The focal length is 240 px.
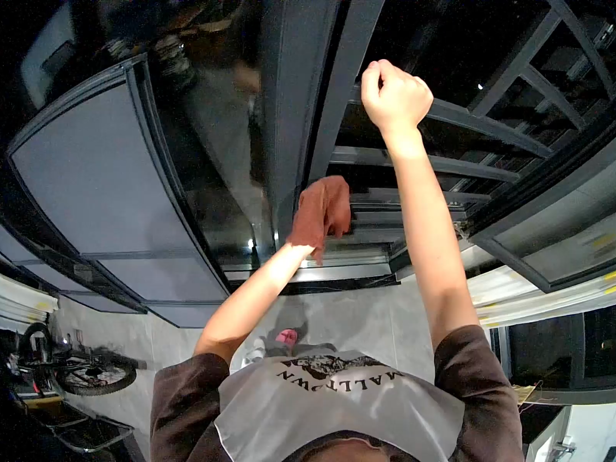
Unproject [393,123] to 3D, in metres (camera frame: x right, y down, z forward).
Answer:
(0.098, -0.130, 0.248)

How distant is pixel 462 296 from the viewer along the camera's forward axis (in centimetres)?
23.0

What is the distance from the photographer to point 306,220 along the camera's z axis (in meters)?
0.329

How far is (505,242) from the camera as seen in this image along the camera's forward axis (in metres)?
0.566

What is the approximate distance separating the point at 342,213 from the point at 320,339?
1.006 meters

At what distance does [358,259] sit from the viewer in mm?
1196

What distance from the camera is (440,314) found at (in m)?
0.231

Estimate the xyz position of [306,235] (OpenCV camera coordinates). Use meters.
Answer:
(-0.003, 0.007, 0.331)

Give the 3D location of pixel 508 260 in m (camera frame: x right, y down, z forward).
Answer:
(0.703, 0.102, 0.608)

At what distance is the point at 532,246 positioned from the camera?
0.528m

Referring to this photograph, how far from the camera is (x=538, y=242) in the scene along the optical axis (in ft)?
1.663

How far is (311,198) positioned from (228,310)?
198 mm

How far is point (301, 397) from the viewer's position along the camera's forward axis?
0.675 ft

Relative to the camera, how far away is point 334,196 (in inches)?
15.31
